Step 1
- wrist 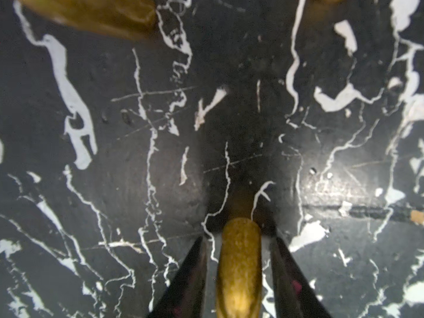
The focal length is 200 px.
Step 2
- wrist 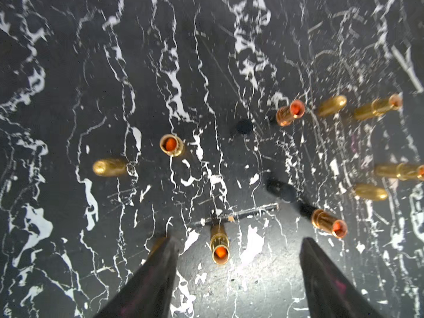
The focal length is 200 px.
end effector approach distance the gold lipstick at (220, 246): 0.061 m.
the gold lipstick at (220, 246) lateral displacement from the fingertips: Left 0.020 m.
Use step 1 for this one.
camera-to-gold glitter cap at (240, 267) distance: 0.077 m.
